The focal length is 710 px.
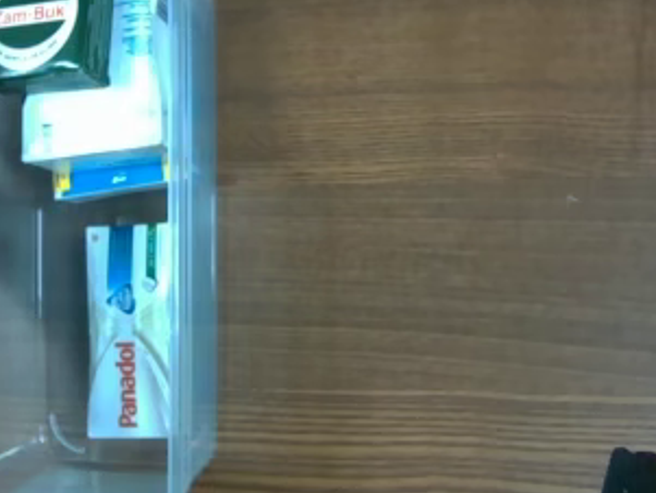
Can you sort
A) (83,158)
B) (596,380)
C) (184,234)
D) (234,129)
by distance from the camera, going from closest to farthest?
(184,234), (83,158), (596,380), (234,129)

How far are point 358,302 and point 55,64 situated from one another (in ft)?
0.677

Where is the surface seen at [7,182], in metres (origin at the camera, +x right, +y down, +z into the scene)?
(-0.183, -0.037, 0.391)

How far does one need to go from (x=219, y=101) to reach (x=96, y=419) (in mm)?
197

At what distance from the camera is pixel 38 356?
1.411 feet

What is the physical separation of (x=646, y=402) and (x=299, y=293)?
0.196 metres

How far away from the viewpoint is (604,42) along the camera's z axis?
39.9cm

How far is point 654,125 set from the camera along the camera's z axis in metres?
0.395

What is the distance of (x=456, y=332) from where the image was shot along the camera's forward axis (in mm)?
403

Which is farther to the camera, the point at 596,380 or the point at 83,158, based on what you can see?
the point at 596,380

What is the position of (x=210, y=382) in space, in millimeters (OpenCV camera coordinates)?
(-68, 78, 406)

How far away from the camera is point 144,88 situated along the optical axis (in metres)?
0.346

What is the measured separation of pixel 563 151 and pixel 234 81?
194 mm

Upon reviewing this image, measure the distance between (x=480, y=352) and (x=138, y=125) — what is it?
22.2cm

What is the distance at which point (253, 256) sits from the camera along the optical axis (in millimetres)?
417

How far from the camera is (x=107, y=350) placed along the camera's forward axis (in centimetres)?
38.9

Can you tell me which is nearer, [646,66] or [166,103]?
[166,103]

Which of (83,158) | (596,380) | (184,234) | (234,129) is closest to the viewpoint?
(184,234)

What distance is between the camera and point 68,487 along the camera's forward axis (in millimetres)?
386

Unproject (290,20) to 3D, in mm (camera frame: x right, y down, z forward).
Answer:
(-23, -136, 420)

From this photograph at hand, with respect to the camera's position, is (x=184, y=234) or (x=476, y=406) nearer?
(x=184, y=234)

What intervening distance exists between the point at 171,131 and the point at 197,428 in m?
0.155

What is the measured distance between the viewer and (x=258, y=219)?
0.418 metres
